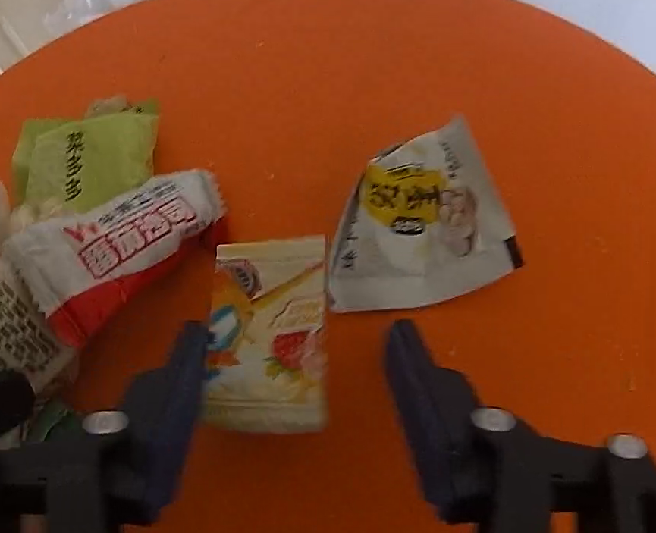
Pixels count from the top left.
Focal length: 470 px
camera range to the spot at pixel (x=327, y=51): 19.3 centimeters.
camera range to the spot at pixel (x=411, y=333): 11.4 centimeters.
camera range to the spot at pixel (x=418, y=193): 14.0 centimeters.
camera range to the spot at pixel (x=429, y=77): 17.9 centimeters.
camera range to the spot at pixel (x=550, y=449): 7.9 centimeters.
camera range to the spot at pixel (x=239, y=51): 20.2 centimeters.
